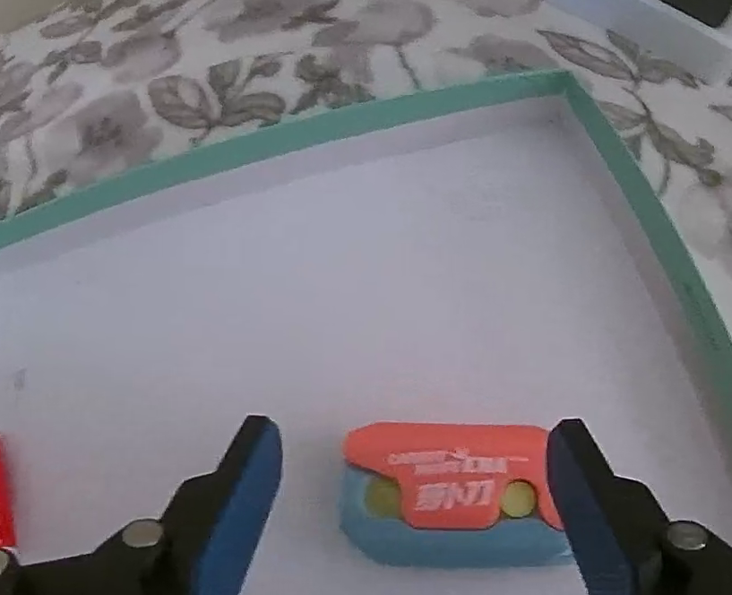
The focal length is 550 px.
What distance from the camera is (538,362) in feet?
0.593

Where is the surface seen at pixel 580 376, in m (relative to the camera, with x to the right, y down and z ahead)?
(0.072, 0.027, 0.176)

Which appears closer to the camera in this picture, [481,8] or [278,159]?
[278,159]

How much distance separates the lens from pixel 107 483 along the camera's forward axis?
0.592 ft

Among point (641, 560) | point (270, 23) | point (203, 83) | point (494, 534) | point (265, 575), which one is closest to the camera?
point (641, 560)

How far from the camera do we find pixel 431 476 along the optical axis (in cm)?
14.7

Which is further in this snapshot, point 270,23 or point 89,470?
point 270,23

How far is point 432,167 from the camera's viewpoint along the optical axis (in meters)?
0.224

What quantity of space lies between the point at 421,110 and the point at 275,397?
0.125 m

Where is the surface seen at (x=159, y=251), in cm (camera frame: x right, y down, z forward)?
(-8.8, -1.9, 22.3)

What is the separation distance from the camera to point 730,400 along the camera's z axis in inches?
5.83

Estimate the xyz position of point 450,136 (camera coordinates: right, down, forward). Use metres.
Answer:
(0.035, -0.068, 0.225)

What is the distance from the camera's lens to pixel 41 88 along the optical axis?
1.009 ft

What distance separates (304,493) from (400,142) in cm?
14.3

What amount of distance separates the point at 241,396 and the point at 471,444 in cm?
8.4

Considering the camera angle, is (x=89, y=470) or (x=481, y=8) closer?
(x=89, y=470)

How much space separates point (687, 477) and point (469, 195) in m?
0.136

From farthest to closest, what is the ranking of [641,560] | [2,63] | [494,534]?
[2,63] → [494,534] → [641,560]

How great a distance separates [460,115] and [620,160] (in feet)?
0.224

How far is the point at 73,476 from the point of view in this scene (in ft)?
0.601

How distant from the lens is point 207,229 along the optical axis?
0.225 metres

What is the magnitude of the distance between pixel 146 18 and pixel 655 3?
12.60 inches

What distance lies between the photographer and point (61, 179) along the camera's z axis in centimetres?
25.7
